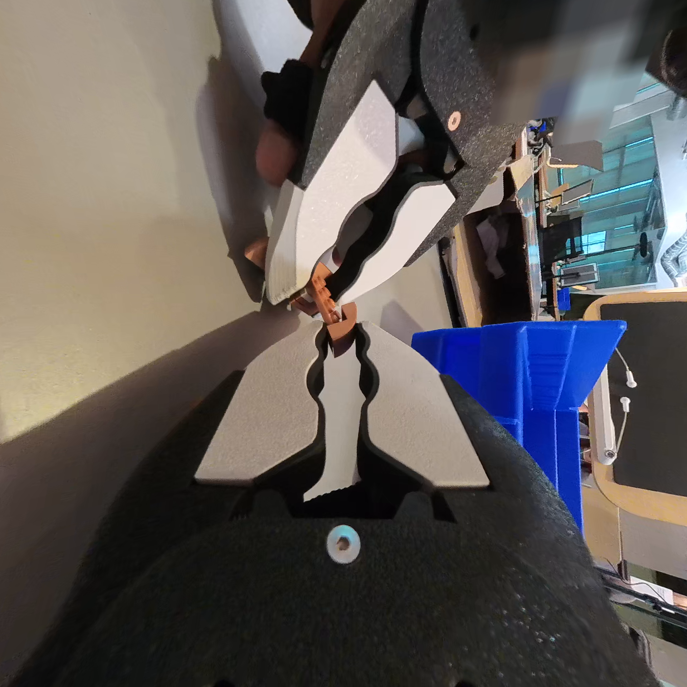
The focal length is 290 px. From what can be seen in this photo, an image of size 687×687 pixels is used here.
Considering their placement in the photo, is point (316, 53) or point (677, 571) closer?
point (316, 53)

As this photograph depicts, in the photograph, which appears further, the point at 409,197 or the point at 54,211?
the point at 409,197

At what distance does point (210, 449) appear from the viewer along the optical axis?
0.069 meters

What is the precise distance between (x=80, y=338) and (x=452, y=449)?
12.1cm

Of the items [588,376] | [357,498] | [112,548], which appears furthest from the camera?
[588,376]

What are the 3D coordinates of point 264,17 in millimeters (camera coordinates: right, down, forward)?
(-44, -184, 163)

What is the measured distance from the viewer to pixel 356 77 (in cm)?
9.1

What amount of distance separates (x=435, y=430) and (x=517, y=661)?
42 millimetres

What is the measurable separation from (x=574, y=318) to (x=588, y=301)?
1.548 ft

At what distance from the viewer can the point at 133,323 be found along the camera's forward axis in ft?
0.356

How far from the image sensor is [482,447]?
0.072 metres

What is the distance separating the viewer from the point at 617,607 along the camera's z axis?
314.4 cm

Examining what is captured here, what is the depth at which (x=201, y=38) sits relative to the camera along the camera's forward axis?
0.134 meters

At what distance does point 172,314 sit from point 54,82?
8.1 centimetres

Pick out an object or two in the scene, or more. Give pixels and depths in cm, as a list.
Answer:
- plate (321,293): 13.7 cm

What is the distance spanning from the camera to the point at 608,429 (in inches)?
17.00

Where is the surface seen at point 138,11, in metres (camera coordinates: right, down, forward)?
(-0.081, -0.132, 0.114)

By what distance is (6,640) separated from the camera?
82mm
